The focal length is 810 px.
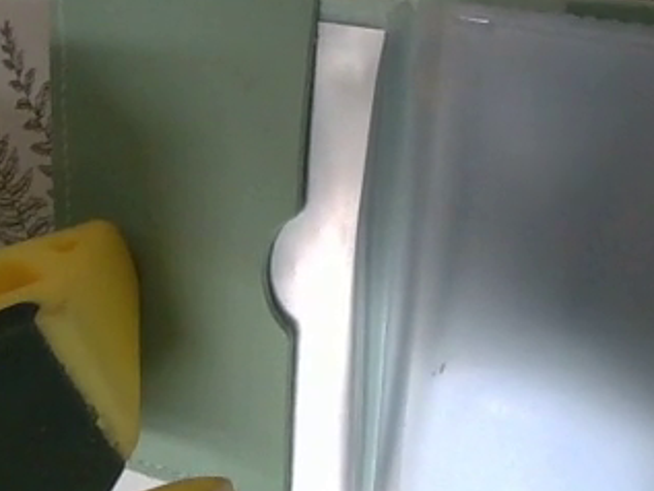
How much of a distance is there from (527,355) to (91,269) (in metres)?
0.074

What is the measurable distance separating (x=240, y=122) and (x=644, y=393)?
0.268 feet

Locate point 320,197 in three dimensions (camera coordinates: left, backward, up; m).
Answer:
(0.001, -0.140, 0.008)

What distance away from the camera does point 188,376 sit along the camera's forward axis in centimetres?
16.7

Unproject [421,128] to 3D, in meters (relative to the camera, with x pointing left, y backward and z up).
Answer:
(-0.015, -0.126, 0.018)

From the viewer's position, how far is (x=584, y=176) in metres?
0.113

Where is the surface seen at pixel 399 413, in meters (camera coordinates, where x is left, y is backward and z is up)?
(-0.013, -0.140, -0.029)

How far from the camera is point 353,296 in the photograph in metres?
0.141

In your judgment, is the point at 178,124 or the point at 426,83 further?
the point at 178,124

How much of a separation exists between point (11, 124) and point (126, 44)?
52 mm

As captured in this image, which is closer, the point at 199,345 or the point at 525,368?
the point at 525,368

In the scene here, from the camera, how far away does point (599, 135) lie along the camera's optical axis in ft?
0.365

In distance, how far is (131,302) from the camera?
0.514 ft

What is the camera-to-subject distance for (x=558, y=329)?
0.394 feet

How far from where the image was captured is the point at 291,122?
0.140 metres

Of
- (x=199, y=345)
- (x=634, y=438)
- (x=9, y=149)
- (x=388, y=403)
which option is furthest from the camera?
(x=9, y=149)

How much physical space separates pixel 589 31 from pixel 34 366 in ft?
0.299

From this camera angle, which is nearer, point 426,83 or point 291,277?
point 426,83

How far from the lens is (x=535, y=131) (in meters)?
0.116

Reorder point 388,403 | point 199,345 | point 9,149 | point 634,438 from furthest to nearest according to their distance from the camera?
point 9,149, point 199,345, point 388,403, point 634,438

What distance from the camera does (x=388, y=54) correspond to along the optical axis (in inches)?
5.01

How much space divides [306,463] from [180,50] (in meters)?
0.080

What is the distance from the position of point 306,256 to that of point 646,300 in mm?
60
